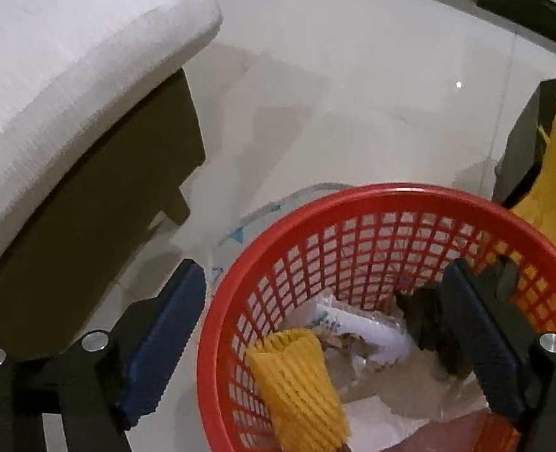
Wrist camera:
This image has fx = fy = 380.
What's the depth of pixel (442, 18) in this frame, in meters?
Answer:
0.999 meters, roughly.
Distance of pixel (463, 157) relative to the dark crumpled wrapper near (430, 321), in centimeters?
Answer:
Roughly 63.6 centimeters.
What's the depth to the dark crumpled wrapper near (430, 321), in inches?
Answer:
It's 8.0 inches away.
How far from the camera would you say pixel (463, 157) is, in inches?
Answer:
Maybe 28.7 inches.
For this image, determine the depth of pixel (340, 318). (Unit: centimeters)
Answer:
Its depth is about 20.8 centimeters.
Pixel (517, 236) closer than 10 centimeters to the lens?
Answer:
no
